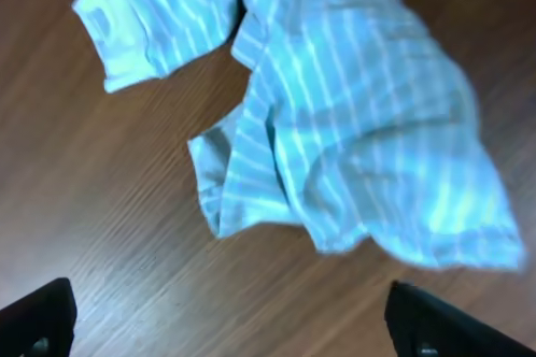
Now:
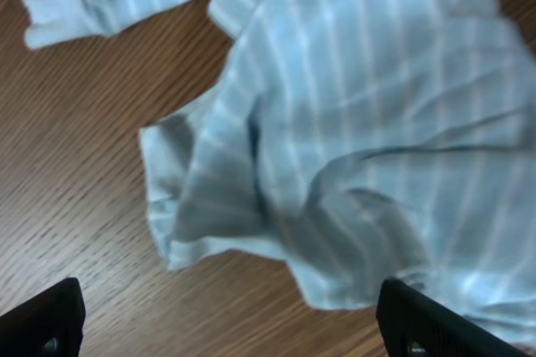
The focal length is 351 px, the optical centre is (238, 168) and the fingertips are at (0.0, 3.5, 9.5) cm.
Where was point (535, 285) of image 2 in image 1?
[478, 214]
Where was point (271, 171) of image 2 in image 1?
[285, 157]
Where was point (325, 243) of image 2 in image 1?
[325, 206]
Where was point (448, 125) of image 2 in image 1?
[401, 110]
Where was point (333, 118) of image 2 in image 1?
[323, 115]
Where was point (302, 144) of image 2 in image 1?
[305, 135]
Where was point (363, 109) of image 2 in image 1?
[343, 106]
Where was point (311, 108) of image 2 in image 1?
[308, 109]
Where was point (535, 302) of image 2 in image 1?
[483, 226]
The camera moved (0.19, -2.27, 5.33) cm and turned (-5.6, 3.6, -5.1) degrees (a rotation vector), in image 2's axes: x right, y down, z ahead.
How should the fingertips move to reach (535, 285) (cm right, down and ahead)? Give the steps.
Same point in image 1: (478, 214)
Lens distortion: small
With the camera's turn undone = (478, 214) rotated by (5.6, -3.6, 5.1) degrees = (441, 197)
Parallax in x = 441 − 535 = -94 px
Pixels from centre = 441 − 238 = 203 px
Depth = (focal length × move right − pixels from centre × move ahead) / parallax = (351 × 0.19 − 203 × 5.33) / (-94) = (66.69 − 1081.99) / (-94) = -1015.3 / (-94) = 10.8 cm
Right of the camera ≈ 9.3 cm
Down from the camera ≈ 3.6 cm
From the fingertips = (right, down, depth) − fingertips = (9.3, 3.6, 10.8) − (0.0, 3.5, 9.5) = (9.3, 0.1, 1.3) cm
Between the fingers? no
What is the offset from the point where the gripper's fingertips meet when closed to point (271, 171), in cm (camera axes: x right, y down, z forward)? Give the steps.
Same point in image 1: (285, 157)
Lens distortion: small
With the camera's turn undone = (285, 157) rotated by (5.6, -3.6, 5.1) degrees = (265, 126)
Parallax in y = 126 − 171 = -45 px
Pixels from centre = 126 − 168 = -42 px
Depth = (focal length × move down − pixels from centre × move ahead) / parallax = (351 × (-2.27) − (-42) × 5.33) / (-45) = (-796.77 − (-223.86)) / (-45) = -572.91 / (-45) = 12.7 cm
Right of the camera = (x − centre x) × depth / focal length = (271 − 238) × 12.7 / 351 = 1.2 cm
Down from the camera = (y − centre y) × depth / focal length = (171 − 168) × 12.7 / 351 = 0.1 cm
From the fingertips = (right, down, depth) − fingertips = (1.2, 0.1, 12.7) − (0.0, 3.5, 9.5) = (1.2, -3.4, 3.2) cm
Between the fingers? no
